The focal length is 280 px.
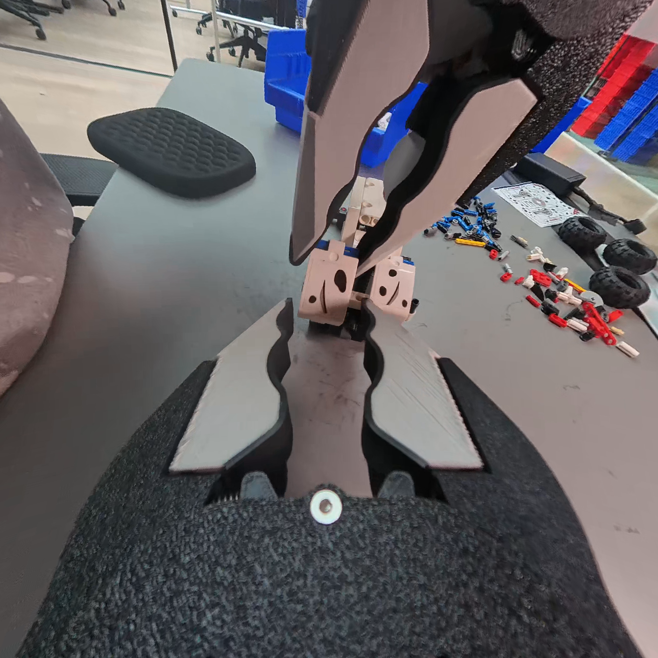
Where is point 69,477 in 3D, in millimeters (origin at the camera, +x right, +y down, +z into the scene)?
(-133, 76, 141)

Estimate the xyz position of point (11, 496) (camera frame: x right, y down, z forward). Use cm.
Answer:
(-15.3, 8.1, 13.3)

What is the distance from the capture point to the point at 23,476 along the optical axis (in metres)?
0.14

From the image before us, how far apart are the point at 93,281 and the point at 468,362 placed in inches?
12.11

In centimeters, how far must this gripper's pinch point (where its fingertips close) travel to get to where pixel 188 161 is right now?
27.3

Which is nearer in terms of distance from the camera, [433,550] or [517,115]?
[433,550]

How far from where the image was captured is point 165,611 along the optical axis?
4.0 cm

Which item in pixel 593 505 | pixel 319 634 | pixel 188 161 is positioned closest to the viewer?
pixel 319 634

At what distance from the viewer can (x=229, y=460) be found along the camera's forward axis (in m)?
0.06

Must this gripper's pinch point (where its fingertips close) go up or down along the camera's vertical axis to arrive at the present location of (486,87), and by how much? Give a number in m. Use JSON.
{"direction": "up", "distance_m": 0.068}

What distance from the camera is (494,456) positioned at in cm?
6.4

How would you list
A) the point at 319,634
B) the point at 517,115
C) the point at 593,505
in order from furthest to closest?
the point at 593,505, the point at 517,115, the point at 319,634

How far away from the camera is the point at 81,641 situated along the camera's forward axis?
0.123 ft

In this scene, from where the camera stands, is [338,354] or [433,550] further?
[338,354]

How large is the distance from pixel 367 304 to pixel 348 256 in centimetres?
2.6

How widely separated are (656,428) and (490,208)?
31.8cm

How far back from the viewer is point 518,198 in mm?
448

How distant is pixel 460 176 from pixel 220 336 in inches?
6.94

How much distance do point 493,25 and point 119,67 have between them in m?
3.33

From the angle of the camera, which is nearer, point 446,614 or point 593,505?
point 446,614

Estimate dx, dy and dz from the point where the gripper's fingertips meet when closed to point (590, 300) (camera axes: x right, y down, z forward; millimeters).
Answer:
(293, -18, 157)

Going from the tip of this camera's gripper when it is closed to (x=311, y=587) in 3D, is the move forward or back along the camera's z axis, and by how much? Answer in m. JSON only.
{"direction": "back", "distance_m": 0.111}

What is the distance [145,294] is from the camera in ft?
0.70

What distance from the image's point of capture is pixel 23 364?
16.5 centimetres

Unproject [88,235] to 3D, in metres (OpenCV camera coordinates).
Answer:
(-0.206, -0.080, 0.237)

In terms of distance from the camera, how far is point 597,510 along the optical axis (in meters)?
0.18

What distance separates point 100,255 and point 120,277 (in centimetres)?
3.1
